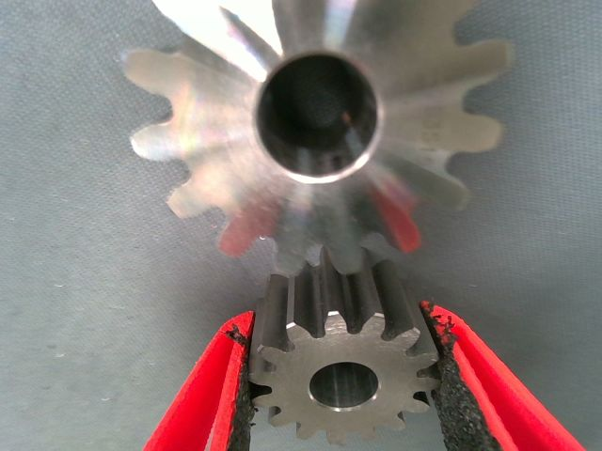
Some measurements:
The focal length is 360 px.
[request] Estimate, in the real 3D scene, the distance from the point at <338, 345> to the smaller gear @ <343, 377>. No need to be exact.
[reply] 0.02 m.
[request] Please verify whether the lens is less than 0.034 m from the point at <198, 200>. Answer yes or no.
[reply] No.
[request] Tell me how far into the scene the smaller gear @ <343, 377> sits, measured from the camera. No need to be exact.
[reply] 0.08 m.
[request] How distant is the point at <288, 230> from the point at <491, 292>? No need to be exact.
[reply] 0.06 m.
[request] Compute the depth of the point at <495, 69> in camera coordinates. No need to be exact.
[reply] 0.06 m.
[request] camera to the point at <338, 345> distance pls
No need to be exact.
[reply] 0.07 m.
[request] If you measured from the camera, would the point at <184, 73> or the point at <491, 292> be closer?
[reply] The point at <184, 73>.
